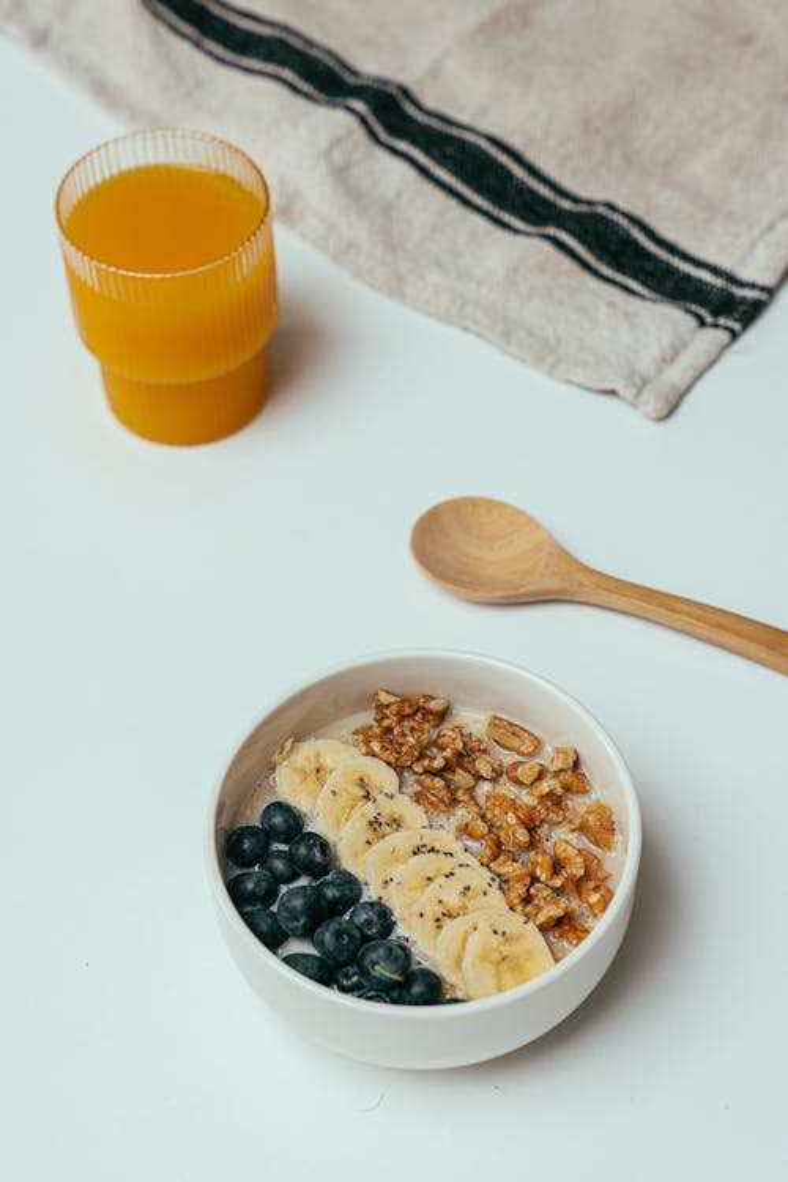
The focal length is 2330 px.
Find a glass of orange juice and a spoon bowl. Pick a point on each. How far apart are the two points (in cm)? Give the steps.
Glass of orange juice: at (172, 279), depth: about 87.0 cm
Spoon bowl: at (490, 552), depth: about 88.5 cm
Offset in the image plane: about 15.7 cm
Depth offset = 88.5 - 87.0 = 1.5 cm
Total distance = sqrt(offset in the image plane^2 + depth offset^2) = sqrt(15.7^2 + 1.5^2) = 15.8 cm
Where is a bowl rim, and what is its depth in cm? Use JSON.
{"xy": [470, 1004], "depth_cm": 69.3}
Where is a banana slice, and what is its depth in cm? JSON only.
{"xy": [402, 853], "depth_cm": 75.8}
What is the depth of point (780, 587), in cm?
88.2
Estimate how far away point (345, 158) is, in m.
1.04
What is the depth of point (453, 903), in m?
0.75
